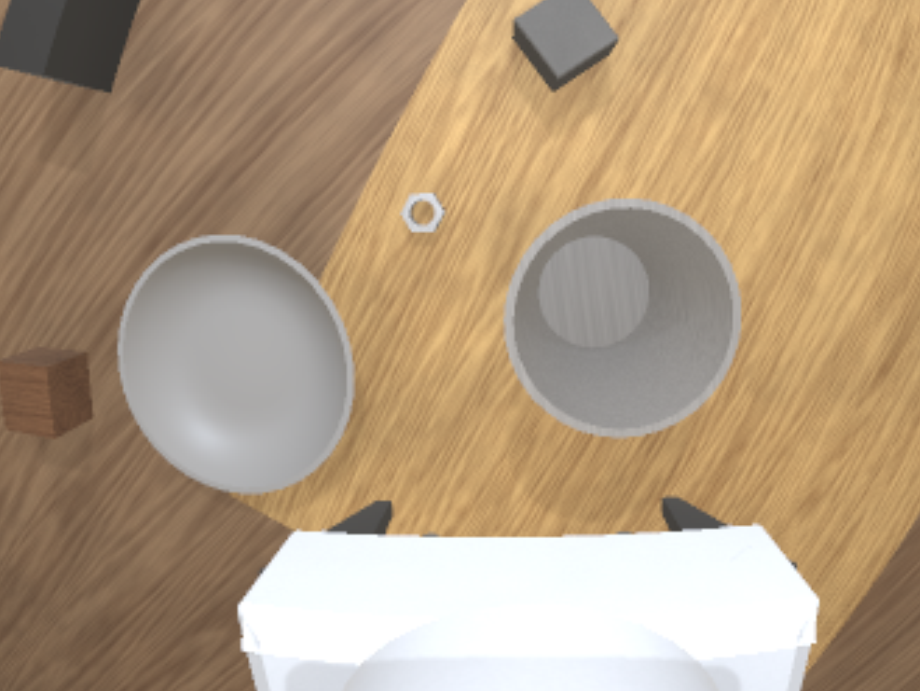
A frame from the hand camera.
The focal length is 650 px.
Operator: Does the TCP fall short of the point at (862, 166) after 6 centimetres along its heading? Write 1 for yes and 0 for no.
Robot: 1
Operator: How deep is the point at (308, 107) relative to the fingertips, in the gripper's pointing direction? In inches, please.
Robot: 4.8 inches.
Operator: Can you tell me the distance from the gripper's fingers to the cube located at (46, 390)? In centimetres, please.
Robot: 24.1 centimetres.
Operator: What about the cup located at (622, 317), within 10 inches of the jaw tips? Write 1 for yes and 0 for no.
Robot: 1
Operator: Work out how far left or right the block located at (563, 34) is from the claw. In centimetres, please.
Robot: Right by 1.5 centimetres.
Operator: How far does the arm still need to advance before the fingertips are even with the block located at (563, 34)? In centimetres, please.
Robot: 9.4 centimetres.
